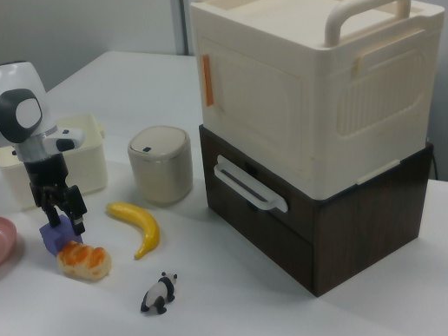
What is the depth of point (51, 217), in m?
1.095
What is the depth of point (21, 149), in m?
0.970
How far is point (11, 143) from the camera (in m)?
0.883
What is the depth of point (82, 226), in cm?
103.0
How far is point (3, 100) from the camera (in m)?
0.860
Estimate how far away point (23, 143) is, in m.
0.962
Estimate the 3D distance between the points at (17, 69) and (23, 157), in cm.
16.2
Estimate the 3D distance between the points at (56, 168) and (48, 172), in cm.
1.8
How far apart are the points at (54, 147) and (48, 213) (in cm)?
17.9
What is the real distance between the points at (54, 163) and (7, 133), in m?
0.147
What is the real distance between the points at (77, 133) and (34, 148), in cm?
8.5
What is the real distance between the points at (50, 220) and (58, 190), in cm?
11.5
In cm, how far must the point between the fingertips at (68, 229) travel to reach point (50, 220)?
4.7
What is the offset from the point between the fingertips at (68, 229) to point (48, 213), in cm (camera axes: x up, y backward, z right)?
3.3, -1.4, -4.4
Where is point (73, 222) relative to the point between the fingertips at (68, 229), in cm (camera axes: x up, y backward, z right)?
1.9, 5.2, 2.0
